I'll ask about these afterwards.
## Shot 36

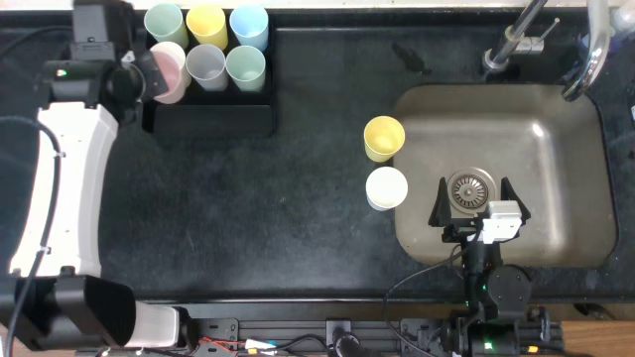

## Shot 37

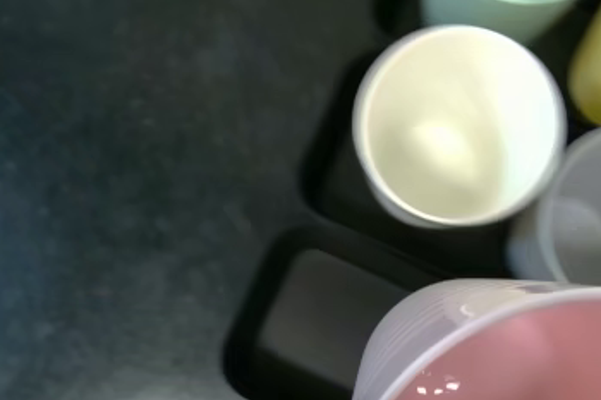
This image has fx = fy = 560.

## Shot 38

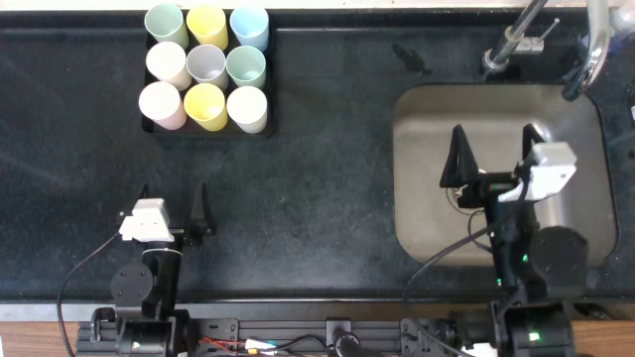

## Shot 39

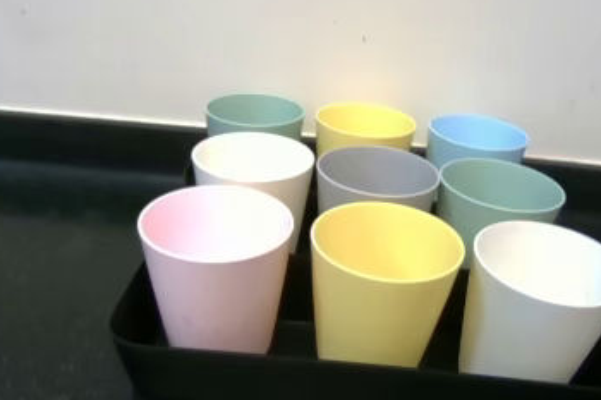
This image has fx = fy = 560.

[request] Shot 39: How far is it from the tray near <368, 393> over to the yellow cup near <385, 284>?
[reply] I get 6.2 cm.
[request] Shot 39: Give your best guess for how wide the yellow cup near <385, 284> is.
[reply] I'd say 6.8 cm.
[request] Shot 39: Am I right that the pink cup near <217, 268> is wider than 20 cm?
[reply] no
